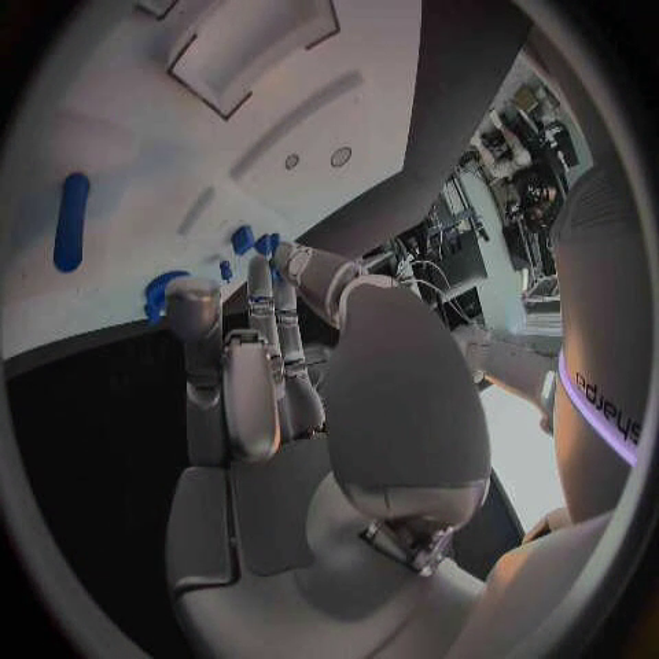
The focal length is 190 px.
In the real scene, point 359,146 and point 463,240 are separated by 1547 millimeters, point to point.
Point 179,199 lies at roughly 100 millimeters from the camera.
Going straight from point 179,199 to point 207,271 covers 121 millimeters.
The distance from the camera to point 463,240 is 1167 millimeters.
